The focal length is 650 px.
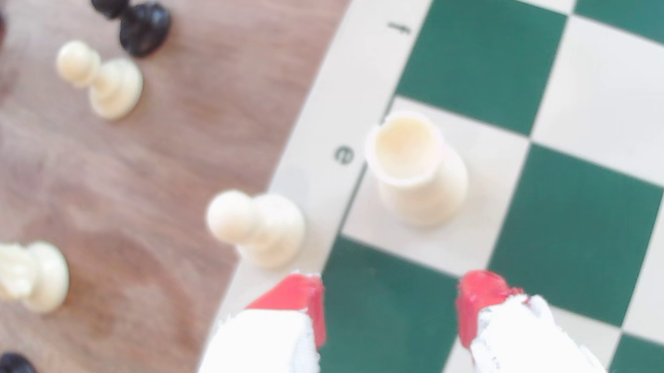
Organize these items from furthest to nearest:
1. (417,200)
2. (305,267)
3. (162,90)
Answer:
(162,90) > (305,267) > (417,200)

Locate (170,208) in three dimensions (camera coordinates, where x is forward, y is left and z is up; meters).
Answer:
(0.174, 0.045, -0.006)

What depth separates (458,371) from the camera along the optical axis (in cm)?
14.5

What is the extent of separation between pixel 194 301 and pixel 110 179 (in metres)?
0.047

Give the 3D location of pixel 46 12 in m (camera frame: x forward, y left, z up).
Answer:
(0.207, 0.109, 0.063)

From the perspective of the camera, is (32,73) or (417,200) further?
(32,73)

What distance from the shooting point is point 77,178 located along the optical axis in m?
0.185

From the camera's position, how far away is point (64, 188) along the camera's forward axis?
0.610ft

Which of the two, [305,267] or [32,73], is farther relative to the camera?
[32,73]

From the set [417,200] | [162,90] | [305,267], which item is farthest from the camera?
[162,90]

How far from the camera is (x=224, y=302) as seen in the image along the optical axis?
0.163 m

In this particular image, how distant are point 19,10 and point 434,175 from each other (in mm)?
181

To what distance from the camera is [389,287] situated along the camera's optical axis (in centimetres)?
15.4

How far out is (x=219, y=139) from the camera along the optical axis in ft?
0.573

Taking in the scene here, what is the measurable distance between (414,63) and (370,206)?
0.039 metres

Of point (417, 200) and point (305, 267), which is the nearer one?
point (417, 200)

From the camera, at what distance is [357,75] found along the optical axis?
16.8 centimetres

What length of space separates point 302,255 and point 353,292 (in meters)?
0.016

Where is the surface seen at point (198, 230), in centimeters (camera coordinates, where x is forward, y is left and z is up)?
(17.0, 3.6, -1.2)

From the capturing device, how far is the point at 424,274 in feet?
0.499

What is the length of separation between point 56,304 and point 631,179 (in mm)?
166

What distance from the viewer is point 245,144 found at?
17.2 centimetres

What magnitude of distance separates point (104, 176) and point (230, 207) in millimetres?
66
